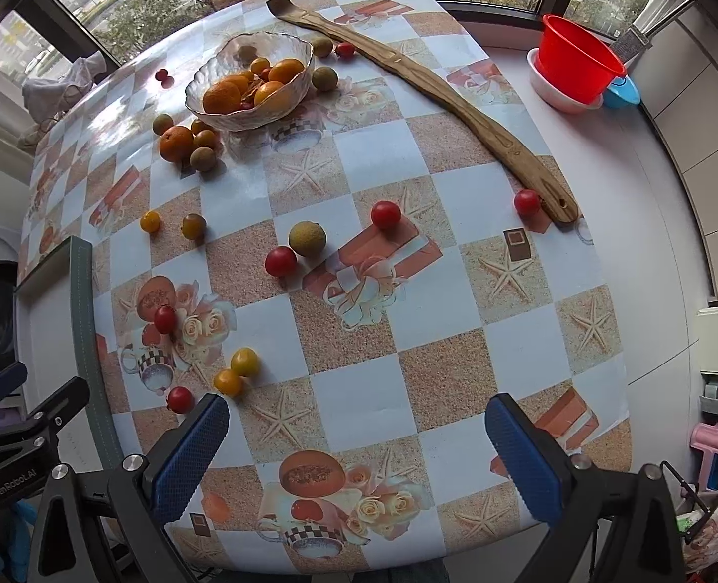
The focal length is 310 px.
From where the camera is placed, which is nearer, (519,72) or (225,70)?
(225,70)

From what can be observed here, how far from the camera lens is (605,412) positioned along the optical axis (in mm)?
182

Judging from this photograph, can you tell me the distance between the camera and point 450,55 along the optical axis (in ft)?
0.818

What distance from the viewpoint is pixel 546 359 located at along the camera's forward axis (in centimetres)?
20.0

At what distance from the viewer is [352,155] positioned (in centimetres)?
24.0

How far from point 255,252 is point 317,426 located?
14.4cm

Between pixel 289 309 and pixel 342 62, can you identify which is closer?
pixel 289 309

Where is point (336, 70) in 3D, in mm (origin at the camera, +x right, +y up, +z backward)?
(-23, 234, -259)

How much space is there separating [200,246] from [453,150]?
0.233 meters

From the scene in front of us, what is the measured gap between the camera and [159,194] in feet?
0.832

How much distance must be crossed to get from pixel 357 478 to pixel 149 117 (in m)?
0.462

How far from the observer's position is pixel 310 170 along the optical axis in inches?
9.49

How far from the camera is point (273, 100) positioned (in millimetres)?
209

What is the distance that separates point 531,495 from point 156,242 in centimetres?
32.4

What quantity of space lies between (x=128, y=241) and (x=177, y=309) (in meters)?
0.108

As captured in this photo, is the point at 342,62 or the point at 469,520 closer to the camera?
the point at 469,520

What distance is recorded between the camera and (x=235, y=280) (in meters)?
0.232

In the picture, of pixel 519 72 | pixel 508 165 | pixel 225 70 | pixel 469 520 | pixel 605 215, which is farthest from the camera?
pixel 519 72

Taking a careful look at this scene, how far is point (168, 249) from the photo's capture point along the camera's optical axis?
0.242 m

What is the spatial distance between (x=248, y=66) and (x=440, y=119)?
21.9 centimetres

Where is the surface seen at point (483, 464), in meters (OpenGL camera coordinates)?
(0.095, -0.129, -0.191)

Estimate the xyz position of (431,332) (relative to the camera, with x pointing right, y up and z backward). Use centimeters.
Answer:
(5.2, -2.9, -21.4)

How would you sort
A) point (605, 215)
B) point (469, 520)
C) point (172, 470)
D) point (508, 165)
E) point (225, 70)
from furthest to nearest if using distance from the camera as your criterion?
point (605, 215)
point (225, 70)
point (508, 165)
point (469, 520)
point (172, 470)
